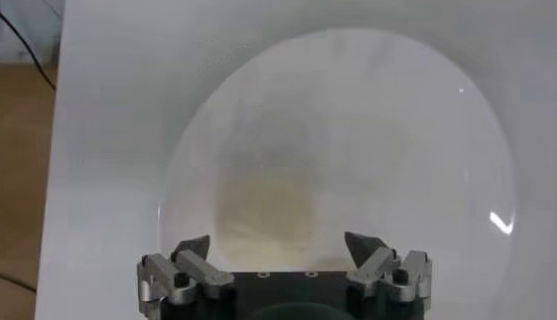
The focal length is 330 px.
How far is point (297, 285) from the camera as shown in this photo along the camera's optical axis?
0.520 feet

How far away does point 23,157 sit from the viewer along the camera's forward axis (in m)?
0.833

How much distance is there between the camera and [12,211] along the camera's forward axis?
2.770 ft

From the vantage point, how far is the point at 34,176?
2.776ft

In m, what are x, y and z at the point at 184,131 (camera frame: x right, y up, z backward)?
(-0.072, 0.022, -0.255)

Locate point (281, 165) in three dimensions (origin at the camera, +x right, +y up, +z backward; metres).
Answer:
(0.002, -0.005, -0.275)

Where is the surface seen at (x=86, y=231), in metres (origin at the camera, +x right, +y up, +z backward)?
(-0.146, -0.054, -0.245)

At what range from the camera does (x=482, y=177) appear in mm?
326

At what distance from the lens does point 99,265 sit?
0.819 feet

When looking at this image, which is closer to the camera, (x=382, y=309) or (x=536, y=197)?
(x=382, y=309)

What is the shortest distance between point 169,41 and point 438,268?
31.5 centimetres

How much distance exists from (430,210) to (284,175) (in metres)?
0.146

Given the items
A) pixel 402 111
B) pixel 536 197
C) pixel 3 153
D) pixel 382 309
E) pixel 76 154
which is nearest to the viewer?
pixel 382 309

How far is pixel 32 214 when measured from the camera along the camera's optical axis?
0.857 metres

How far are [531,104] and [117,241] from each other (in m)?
0.403

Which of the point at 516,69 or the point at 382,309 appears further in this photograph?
the point at 516,69

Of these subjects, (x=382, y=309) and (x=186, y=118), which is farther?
(x=186, y=118)

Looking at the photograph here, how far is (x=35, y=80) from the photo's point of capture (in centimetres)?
81.5

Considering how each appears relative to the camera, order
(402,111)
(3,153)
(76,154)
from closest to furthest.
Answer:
(76,154) < (402,111) < (3,153)

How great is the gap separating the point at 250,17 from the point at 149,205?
16.6 centimetres

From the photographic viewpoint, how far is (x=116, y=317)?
0.257 metres

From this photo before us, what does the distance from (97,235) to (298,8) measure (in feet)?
0.780

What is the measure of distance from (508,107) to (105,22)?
36.6cm
